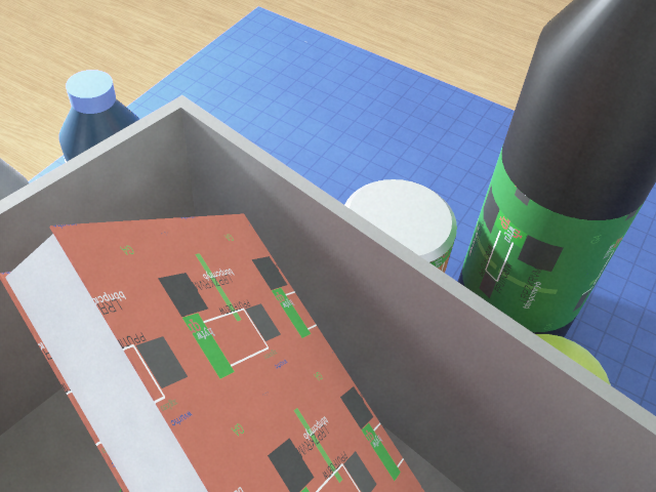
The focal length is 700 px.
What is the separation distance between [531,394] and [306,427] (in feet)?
0.37

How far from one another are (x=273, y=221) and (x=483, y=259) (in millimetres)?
146

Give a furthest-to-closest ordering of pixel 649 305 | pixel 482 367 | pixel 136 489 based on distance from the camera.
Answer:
pixel 649 305 > pixel 482 367 > pixel 136 489

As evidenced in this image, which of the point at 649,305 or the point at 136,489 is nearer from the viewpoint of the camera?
the point at 136,489

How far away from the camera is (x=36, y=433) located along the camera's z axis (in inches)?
17.74

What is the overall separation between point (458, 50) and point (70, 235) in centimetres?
186.5

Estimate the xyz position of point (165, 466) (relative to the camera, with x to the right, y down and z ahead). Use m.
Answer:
(-0.054, 0.074, 0.234)

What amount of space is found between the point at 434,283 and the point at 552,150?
0.10 meters

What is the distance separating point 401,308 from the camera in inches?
14.55

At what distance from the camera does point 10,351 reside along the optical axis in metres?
0.41

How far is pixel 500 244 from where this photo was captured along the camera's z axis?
17.20 inches

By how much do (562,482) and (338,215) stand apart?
0.588 ft

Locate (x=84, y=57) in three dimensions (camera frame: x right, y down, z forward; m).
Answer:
(-0.646, -0.499, 1.853)

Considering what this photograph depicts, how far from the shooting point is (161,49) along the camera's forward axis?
1.90 meters

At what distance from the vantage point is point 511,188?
40.7 centimetres

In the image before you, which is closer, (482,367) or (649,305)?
(482,367)

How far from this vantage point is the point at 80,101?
0.46m

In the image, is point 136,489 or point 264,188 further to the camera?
point 264,188

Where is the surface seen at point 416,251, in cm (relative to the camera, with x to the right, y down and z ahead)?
(5.4, 0.3, 42.6)

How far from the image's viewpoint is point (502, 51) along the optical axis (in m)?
1.98

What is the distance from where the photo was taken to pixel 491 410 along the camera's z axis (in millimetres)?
367

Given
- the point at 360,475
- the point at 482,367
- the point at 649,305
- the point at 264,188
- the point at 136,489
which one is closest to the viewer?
the point at 136,489

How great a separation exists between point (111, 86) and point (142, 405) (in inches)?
11.42
